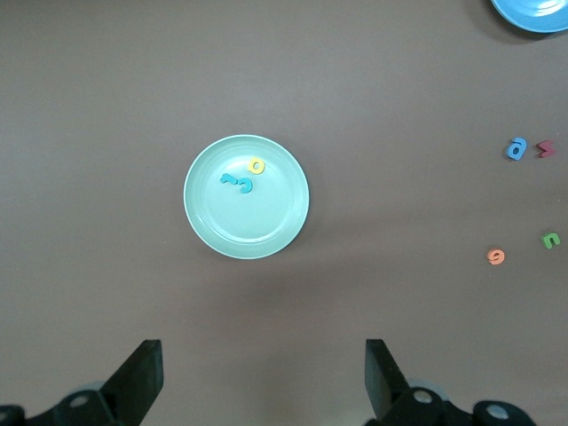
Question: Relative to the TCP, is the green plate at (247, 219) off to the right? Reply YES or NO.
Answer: NO

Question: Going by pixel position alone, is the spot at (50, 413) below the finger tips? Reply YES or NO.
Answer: YES.

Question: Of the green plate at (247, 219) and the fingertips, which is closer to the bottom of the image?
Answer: The fingertips.

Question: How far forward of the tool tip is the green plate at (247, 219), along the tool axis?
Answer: 40.5 centimeters forward.

